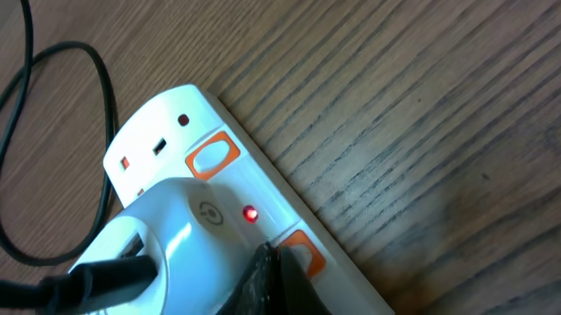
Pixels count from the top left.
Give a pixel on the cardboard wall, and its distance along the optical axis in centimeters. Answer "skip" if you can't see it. skip
how far is it the red light at x=252, y=214 to point x=352, y=75
Give it in centimeters. Number only. Answer "skip" if you can't see it. 7.4
